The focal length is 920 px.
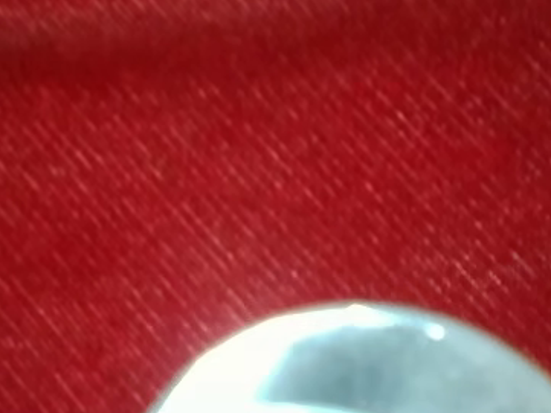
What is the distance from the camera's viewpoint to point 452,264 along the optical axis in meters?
0.135

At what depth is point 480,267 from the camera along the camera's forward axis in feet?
0.443

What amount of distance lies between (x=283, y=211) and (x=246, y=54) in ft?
0.081

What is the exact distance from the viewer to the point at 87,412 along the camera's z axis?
134mm

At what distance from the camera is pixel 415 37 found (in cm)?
14.0

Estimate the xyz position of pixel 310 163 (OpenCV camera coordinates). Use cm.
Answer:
(0.5, -0.6, 13.8)

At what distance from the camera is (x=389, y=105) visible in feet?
0.457

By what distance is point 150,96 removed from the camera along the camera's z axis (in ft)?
0.462

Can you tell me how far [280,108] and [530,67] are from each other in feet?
0.122

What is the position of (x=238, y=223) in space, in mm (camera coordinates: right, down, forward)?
(-5, 2, 137)

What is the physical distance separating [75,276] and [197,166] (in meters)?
0.025

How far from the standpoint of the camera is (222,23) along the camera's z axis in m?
0.141

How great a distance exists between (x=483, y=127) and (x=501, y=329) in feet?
0.098

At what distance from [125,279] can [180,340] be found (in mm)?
12

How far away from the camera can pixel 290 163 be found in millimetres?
138

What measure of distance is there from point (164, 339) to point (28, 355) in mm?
21

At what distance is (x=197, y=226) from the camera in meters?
0.137

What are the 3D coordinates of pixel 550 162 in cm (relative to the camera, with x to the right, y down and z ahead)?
(4.0, -0.6, 13.7)
